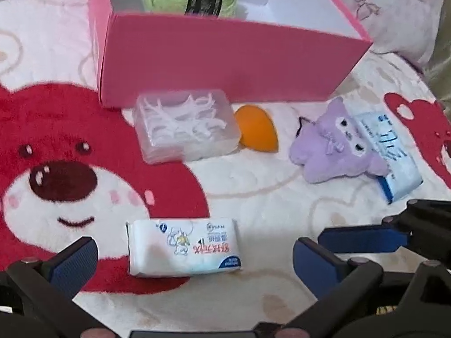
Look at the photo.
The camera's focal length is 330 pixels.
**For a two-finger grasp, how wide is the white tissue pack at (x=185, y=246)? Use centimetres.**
About 4.3 centimetres across.

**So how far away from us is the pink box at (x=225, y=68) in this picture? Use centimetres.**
I'd say 29.3 centimetres.

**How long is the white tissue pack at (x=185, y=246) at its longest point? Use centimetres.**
around 8.2 centimetres

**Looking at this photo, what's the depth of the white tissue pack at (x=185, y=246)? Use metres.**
About 0.236 metres from the camera.

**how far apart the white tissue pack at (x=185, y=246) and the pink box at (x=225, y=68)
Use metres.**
That's roughly 0.162 metres.

